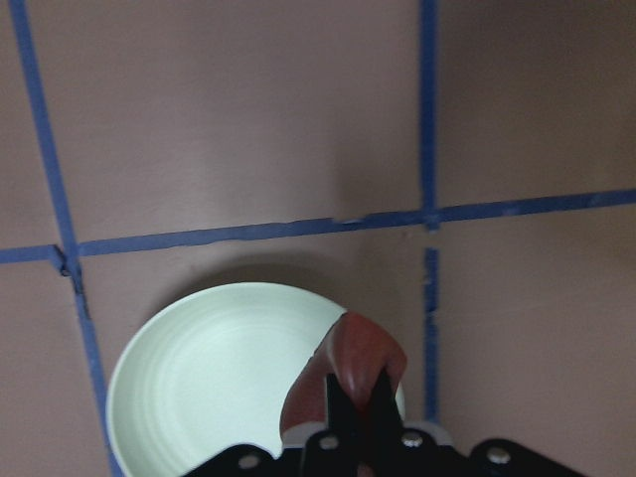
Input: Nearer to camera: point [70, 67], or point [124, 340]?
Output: Point [70, 67].
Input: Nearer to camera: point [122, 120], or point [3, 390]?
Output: Point [122, 120].
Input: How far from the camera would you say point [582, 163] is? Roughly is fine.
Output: 293 millimeters.
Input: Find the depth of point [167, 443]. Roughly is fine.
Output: 334 millimeters.
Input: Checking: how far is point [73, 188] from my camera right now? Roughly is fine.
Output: 301 millimeters.
